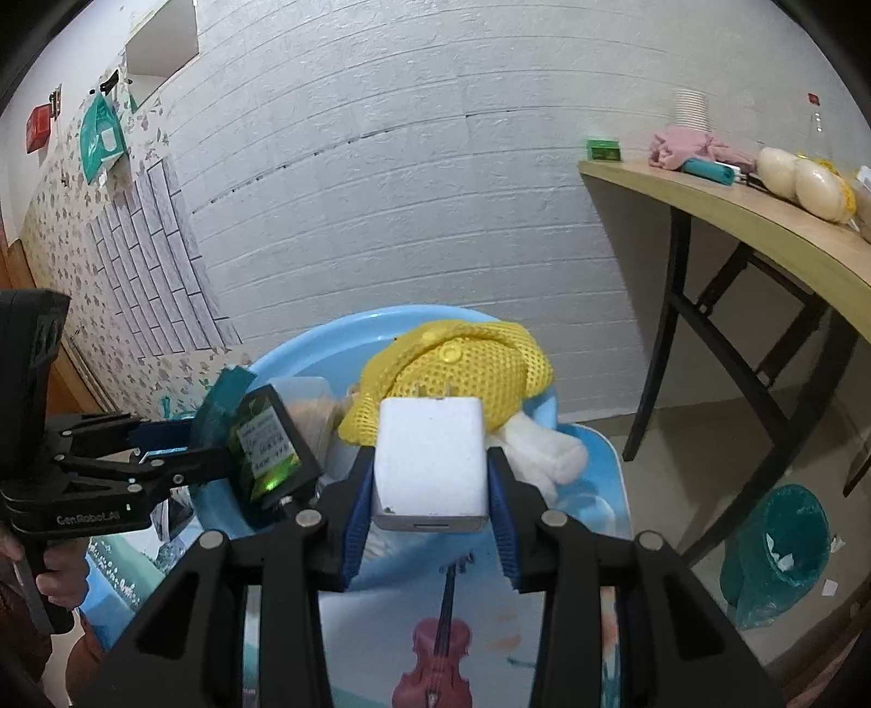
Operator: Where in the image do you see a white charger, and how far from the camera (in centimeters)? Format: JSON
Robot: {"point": [430, 463], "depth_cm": 10.7}
